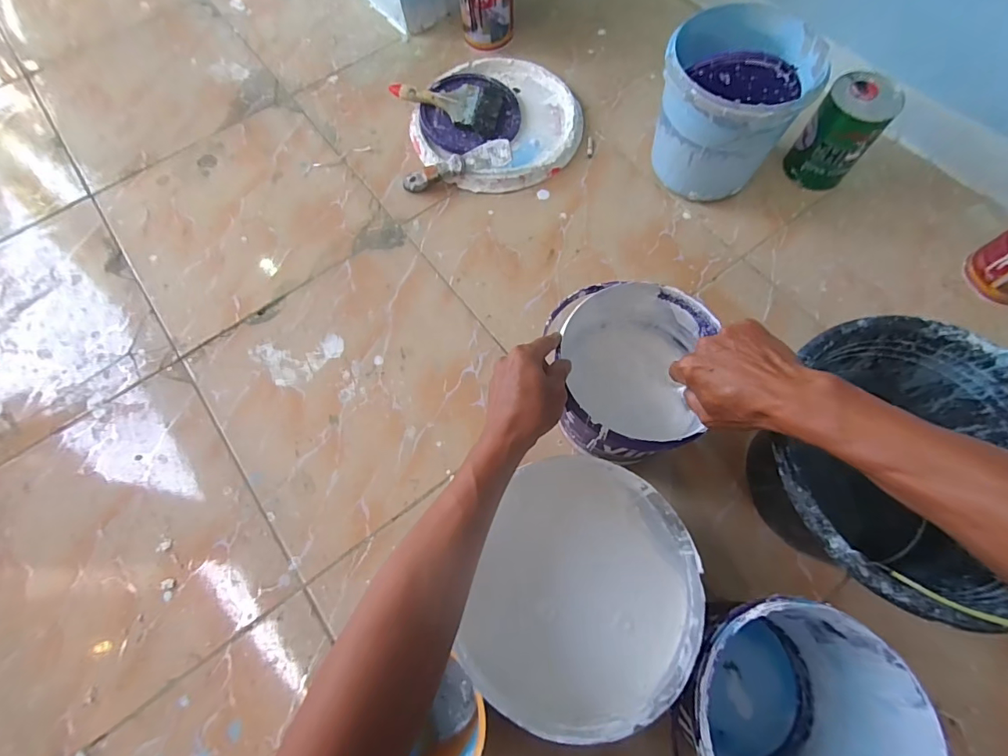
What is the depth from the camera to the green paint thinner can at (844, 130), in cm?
73.3
